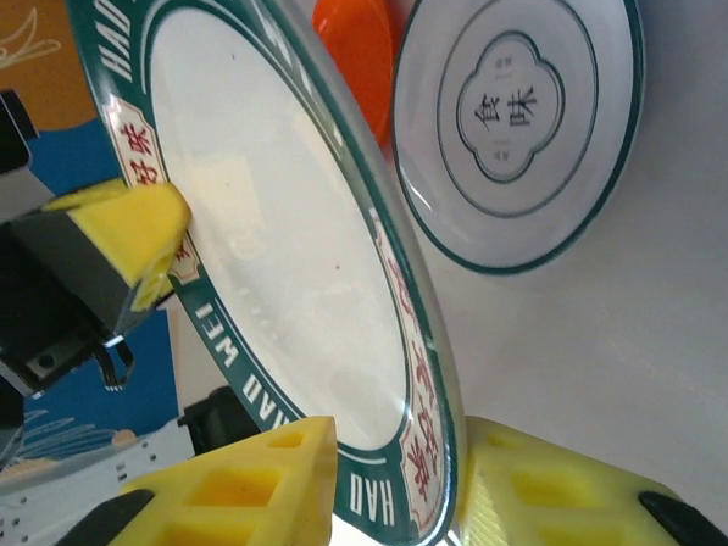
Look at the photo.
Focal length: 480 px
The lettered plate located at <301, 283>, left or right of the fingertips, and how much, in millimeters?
left: 28 mm

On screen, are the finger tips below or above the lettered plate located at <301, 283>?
below

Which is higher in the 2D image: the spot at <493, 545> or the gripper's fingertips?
the gripper's fingertips

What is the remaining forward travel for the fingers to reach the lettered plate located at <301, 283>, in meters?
0.059 m

